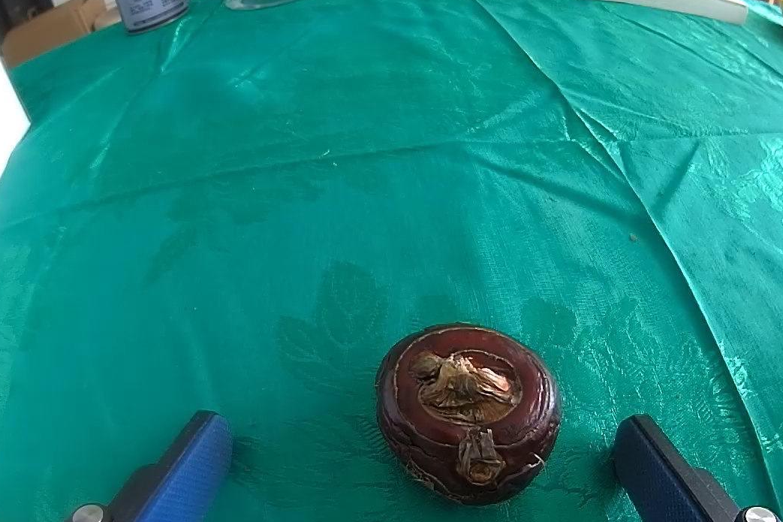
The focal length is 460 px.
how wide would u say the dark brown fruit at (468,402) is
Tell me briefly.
About 42 millimeters.
